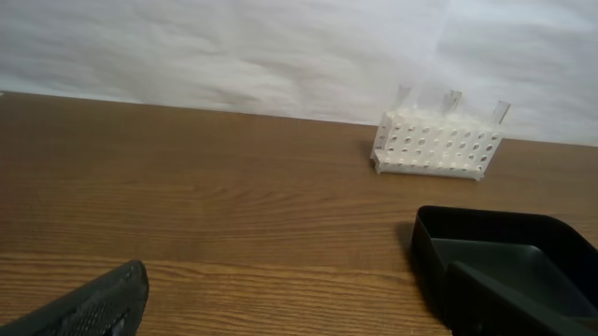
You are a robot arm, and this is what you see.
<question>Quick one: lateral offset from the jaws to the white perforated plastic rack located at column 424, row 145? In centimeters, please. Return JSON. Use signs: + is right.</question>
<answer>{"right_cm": 18.8}</answer>
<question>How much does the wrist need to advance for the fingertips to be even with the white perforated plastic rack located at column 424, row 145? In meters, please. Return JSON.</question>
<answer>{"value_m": 0.358}</answer>
